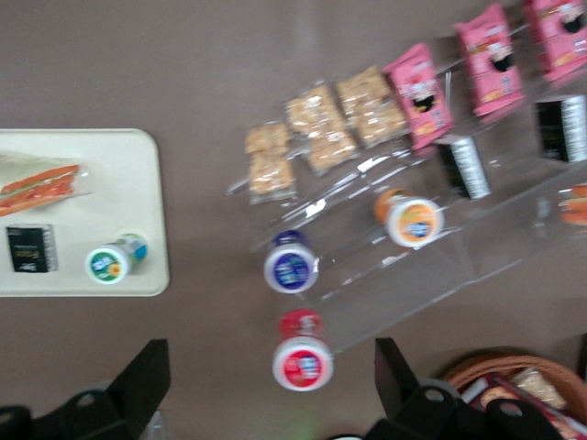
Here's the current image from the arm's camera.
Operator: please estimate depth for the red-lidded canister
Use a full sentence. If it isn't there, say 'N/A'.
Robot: From the viewpoint of this photo, the red-lidded canister is 353 mm away.
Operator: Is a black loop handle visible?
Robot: No
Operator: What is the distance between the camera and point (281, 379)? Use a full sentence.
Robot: In camera coordinates, point (281, 379) has a depth of 359 mm.
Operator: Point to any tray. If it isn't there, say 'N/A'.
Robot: (138, 174)
